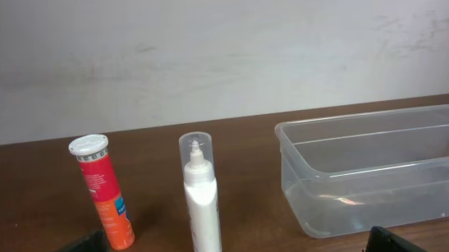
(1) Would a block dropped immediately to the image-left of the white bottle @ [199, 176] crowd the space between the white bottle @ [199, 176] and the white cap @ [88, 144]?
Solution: yes
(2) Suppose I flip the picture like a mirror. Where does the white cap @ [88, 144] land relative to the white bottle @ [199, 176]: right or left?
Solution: right
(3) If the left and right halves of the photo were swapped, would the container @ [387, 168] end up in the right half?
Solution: no
